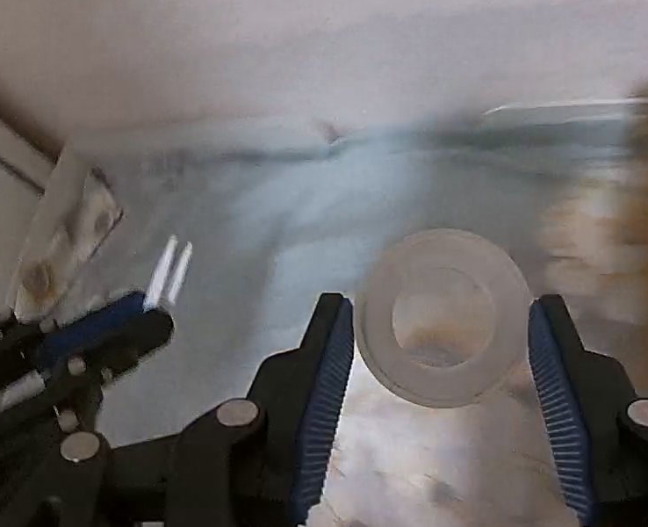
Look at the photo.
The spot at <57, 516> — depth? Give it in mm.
69 mm.
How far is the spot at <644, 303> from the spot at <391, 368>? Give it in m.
0.18 m.
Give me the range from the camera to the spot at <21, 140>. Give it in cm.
47 cm.
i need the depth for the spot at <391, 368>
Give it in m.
0.14 m.
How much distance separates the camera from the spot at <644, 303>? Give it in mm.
242 mm.
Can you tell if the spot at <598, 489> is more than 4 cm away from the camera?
Yes.
